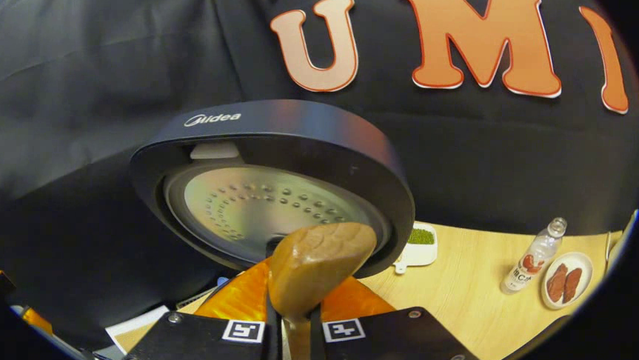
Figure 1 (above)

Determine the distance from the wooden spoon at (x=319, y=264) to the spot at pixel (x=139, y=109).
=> 975 millimeters
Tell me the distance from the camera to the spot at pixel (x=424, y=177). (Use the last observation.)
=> 603 millimeters
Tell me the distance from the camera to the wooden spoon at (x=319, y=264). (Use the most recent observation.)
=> 80 millimeters
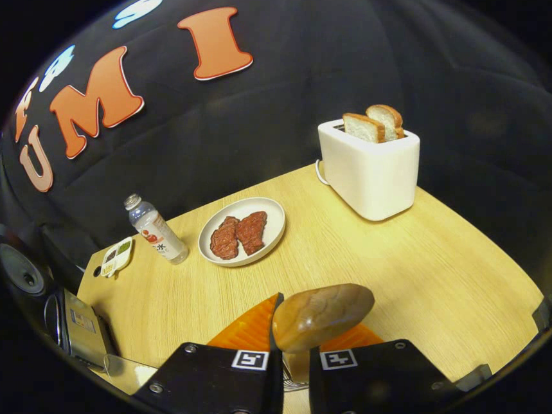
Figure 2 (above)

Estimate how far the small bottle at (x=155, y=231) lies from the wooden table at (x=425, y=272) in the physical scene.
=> 484 millimeters
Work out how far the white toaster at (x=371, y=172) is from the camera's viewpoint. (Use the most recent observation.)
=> 275 millimeters
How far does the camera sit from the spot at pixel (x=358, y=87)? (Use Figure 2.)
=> 519 millimeters
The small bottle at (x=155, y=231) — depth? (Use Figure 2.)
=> 365 millimeters
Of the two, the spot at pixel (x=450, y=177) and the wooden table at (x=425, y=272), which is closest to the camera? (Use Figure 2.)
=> the wooden table at (x=425, y=272)
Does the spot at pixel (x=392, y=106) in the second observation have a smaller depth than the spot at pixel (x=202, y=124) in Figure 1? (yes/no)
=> no
